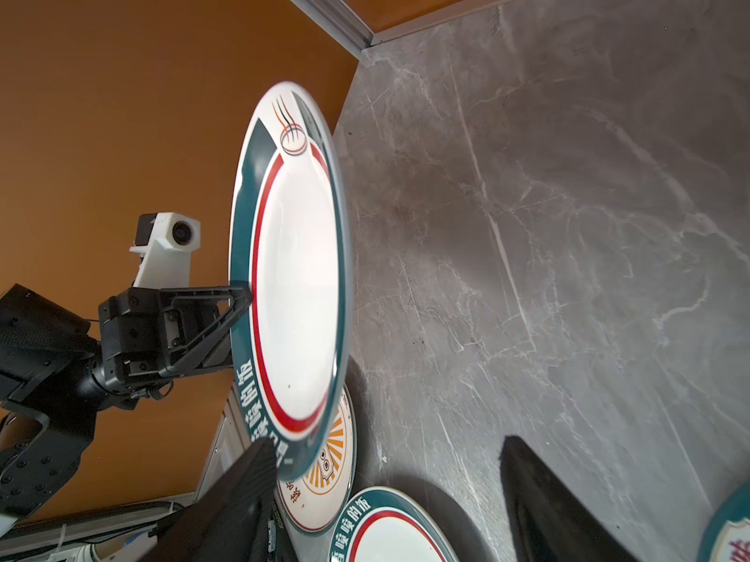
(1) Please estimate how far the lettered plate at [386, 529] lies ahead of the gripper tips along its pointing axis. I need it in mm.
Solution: 115 mm.
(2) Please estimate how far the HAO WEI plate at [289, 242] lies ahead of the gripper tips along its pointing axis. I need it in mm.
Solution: 134 mm.
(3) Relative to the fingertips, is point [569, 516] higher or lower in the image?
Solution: Lower.
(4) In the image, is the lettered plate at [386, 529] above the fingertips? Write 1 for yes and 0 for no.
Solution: 0.
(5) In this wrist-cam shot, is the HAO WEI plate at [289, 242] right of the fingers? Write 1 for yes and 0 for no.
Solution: 0
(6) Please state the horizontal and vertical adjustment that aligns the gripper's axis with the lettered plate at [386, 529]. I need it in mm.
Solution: Right: 2 mm / down: 278 mm.
